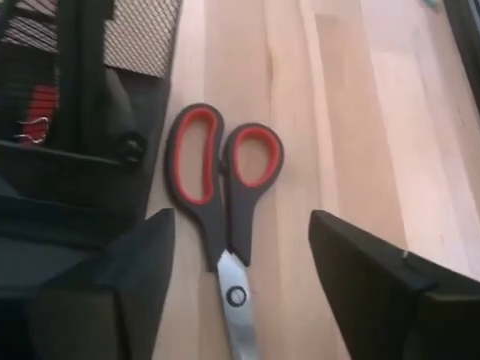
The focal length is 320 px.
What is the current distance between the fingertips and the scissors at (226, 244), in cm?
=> ~7.4 cm
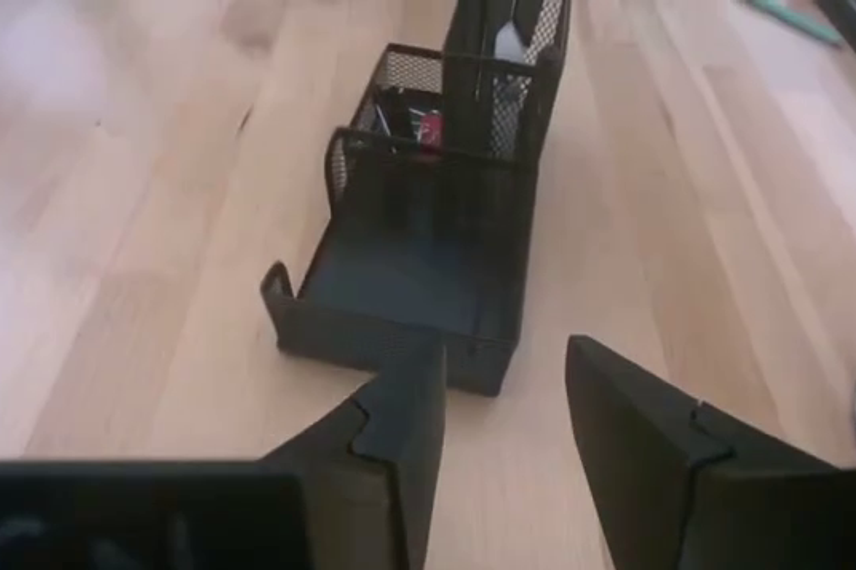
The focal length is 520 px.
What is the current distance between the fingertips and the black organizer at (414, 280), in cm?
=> ~16.0 cm
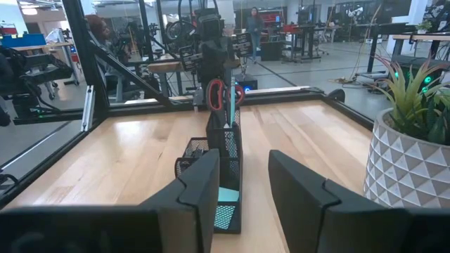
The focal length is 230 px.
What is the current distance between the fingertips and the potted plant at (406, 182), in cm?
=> ~22.7 cm
